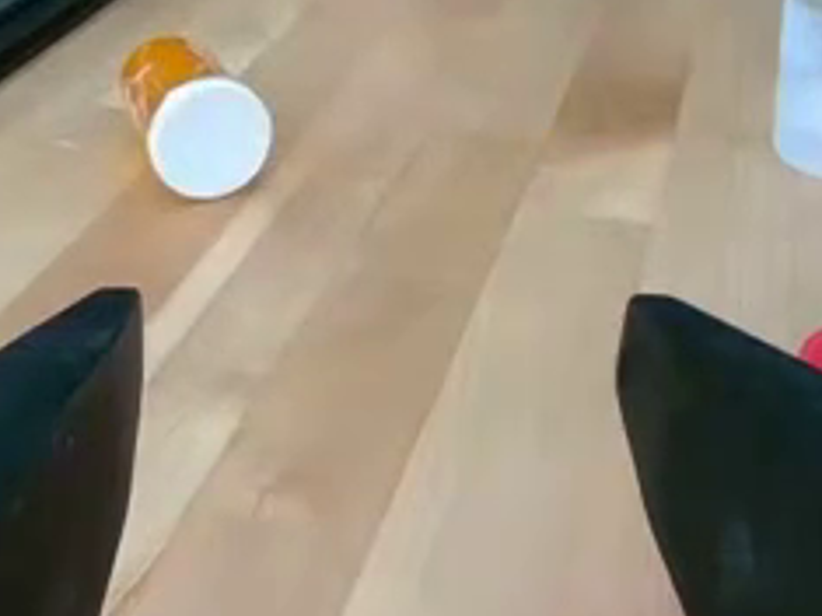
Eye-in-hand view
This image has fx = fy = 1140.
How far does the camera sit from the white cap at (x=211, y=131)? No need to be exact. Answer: Roughly 41 centimeters.
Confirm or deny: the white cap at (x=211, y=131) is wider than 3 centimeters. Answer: Yes.
